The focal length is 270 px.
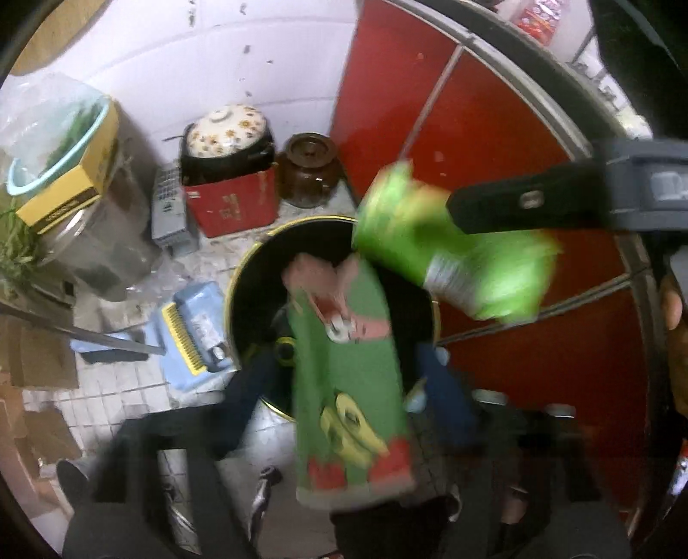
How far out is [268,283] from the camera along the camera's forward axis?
38.0 centimetres

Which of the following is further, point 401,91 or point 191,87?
point 191,87

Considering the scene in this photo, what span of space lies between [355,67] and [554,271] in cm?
67.5

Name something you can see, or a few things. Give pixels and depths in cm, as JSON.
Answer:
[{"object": "blue dustpan", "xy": [194, 331], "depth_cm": 66.2}]

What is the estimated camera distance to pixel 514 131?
256mm

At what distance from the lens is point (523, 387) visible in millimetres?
349

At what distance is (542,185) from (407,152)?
49.7 centimetres

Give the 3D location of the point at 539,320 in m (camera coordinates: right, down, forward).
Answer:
(0.284, 0.060, 0.306)

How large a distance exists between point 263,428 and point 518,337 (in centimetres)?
67.2

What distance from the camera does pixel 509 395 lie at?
384 mm

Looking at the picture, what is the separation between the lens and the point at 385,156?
0.58 metres

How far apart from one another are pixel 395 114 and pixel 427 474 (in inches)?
40.18

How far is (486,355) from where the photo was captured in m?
0.44

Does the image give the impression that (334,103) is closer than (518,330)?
No

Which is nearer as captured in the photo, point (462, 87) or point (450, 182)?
point (462, 87)

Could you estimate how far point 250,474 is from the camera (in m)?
0.57

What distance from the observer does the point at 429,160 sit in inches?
17.42

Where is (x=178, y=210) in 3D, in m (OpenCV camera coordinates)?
(-0.483, -0.198, 0.639)
